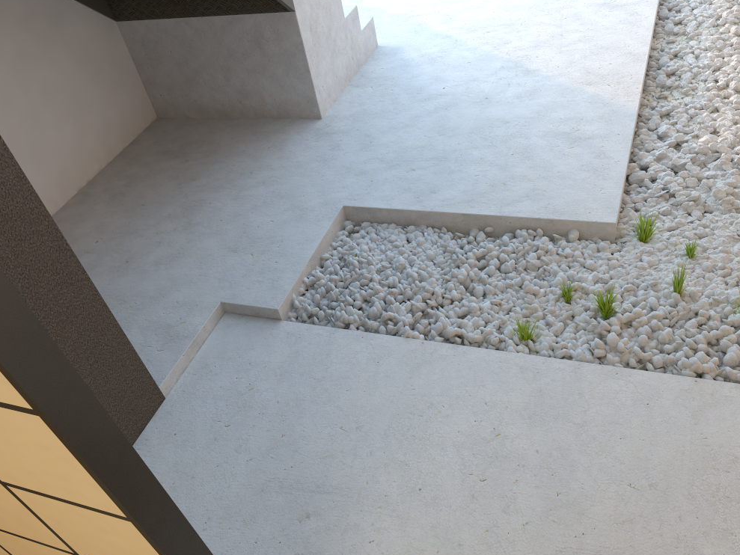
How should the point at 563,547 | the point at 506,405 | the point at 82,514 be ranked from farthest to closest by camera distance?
the point at 506,405 → the point at 563,547 → the point at 82,514

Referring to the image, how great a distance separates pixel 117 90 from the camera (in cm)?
390

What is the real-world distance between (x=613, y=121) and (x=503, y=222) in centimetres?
87

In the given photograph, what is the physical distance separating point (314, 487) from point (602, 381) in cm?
100

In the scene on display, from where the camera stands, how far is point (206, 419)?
7.64 ft

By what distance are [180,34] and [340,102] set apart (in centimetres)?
94

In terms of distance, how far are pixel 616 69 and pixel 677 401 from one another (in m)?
2.19

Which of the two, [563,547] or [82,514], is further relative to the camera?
[563,547]

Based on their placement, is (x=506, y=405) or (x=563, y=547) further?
(x=506, y=405)

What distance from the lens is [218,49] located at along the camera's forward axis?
12.3ft

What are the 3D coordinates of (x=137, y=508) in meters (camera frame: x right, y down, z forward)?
(-0.32, 0.32, 0.89)

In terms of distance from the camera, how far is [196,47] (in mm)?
3780

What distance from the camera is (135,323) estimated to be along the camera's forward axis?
2.72 m

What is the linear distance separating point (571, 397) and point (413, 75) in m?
2.48

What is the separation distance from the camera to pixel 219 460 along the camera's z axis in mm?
2177

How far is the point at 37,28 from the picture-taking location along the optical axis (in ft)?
11.1

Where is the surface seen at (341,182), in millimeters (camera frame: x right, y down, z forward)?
(-138, -454, 3253)

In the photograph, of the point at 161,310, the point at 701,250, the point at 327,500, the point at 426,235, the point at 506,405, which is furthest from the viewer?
the point at 426,235

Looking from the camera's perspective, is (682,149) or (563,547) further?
(682,149)

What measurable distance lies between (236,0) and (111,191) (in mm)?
1182

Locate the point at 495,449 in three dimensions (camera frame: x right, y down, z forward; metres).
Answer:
(0.39, 0.53, 2.02)

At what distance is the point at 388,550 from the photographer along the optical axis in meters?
1.82

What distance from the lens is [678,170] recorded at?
9.84 feet
